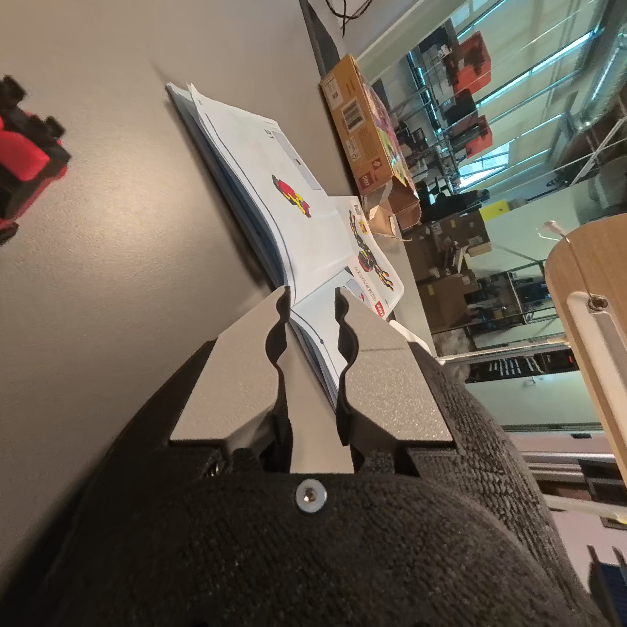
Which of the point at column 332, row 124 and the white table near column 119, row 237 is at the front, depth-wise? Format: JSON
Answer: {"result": "white table near column 119, row 237"}
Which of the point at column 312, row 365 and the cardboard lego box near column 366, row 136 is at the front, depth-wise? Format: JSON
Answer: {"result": "point at column 312, row 365"}
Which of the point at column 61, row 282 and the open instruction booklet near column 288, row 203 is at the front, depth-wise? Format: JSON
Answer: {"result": "point at column 61, row 282"}
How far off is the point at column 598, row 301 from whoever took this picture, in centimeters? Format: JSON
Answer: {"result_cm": 21.3}
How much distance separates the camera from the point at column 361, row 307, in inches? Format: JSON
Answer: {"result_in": 4.5}
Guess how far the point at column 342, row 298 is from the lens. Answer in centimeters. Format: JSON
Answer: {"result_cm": 12.1}
